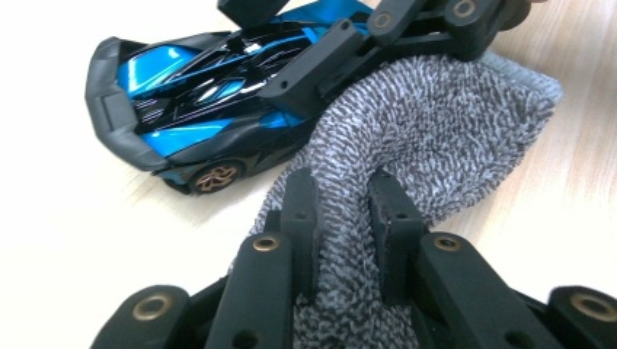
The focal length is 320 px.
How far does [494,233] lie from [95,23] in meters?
0.23

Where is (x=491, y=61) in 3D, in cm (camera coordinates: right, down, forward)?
(5.3, -3.3, 9.1)

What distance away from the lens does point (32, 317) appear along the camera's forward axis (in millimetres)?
112

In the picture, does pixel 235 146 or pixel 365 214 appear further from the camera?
pixel 235 146

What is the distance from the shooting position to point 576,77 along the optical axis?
0.610ft

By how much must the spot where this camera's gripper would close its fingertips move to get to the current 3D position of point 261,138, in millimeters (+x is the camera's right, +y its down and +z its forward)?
(-28, -21, 9)

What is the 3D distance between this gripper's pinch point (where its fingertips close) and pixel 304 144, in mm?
34

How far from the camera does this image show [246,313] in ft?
0.16

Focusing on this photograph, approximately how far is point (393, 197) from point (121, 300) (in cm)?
10.7

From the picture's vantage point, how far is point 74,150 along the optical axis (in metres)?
0.14

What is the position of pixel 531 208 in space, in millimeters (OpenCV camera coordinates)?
(104, 16, 147)

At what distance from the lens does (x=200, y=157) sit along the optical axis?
0.11 metres

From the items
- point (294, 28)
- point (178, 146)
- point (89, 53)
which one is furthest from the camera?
point (89, 53)

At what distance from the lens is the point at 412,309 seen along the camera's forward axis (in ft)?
0.23

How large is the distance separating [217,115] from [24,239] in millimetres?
90

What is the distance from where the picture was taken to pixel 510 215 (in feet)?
0.47

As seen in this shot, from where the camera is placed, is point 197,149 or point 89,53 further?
point 89,53

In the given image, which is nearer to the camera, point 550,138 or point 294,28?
point 294,28

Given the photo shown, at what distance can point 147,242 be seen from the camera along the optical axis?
0.13 metres

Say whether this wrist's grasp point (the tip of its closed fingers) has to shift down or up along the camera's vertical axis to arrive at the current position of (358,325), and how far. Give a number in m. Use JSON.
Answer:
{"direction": "down", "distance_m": 0.026}

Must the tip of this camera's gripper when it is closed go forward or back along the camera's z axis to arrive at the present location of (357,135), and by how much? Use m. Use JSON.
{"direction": "back", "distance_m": 0.032}

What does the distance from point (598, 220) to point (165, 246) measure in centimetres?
19.5

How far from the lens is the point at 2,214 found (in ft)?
0.41

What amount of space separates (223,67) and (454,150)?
9.1 cm

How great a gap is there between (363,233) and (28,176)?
145 millimetres

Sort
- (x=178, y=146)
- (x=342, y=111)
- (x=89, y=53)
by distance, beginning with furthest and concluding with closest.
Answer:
1. (x=89, y=53)
2. (x=178, y=146)
3. (x=342, y=111)

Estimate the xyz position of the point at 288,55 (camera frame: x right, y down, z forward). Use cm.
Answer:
(-0.8, -4.8, 12.7)
